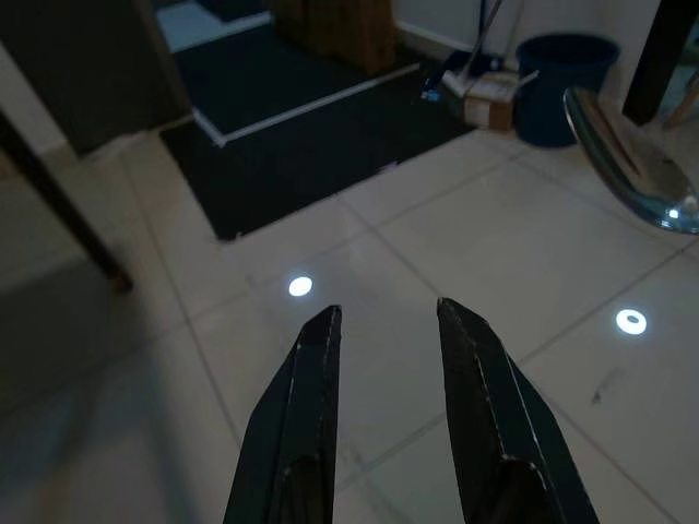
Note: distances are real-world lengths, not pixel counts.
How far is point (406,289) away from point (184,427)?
about 22.6 inches

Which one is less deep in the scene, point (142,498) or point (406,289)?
point (142,498)

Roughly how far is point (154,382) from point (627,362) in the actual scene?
about 39.3 inches

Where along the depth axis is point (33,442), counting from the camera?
about 36.0 inches

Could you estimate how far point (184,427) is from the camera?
about 35.4 inches

